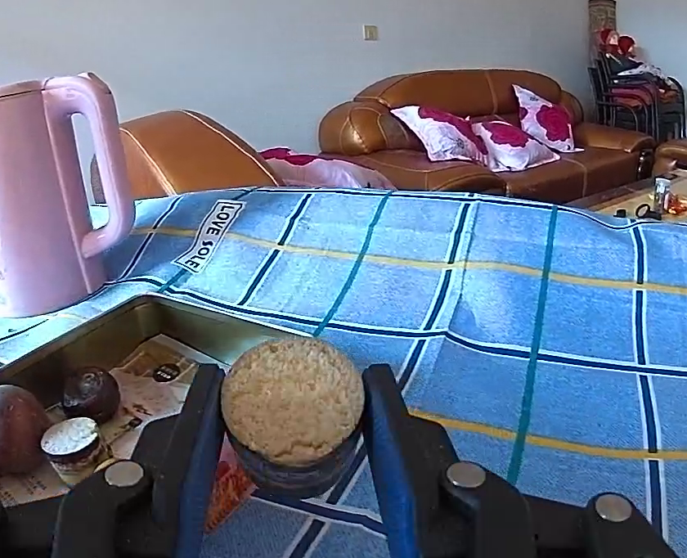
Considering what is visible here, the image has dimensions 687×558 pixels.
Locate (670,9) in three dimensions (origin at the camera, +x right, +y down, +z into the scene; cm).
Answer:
(274.9, -209.6, 301.5)

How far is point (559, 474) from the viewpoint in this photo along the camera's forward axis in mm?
223

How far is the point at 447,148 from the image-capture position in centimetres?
221.1

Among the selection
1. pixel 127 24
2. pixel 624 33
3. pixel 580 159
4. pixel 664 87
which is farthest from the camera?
pixel 624 33

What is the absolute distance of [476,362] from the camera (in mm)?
311

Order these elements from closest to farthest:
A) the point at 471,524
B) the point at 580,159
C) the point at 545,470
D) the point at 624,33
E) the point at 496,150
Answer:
the point at 471,524 → the point at 545,470 → the point at 496,150 → the point at 580,159 → the point at 624,33

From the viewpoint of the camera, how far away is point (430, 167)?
6.880 ft

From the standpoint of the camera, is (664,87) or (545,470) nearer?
(545,470)

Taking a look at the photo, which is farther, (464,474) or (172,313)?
(172,313)

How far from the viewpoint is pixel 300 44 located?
2.427 metres

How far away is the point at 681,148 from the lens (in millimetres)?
2623

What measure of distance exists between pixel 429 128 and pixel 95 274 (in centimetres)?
208.8

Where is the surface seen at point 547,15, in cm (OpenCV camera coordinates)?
(166.0, -201.0, 332.3)

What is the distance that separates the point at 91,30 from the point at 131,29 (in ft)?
0.631

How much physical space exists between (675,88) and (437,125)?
95.57 inches

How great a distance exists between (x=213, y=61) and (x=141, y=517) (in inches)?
97.73

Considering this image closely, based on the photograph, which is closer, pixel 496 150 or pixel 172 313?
pixel 172 313

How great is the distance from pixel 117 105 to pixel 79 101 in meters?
1.969

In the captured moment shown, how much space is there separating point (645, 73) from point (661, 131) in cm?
44.9

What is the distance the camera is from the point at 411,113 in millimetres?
2377

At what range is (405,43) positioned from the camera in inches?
108.42

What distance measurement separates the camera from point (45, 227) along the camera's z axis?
0.392m

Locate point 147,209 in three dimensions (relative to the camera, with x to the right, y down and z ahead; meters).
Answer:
(-0.224, -0.079, 0.542)
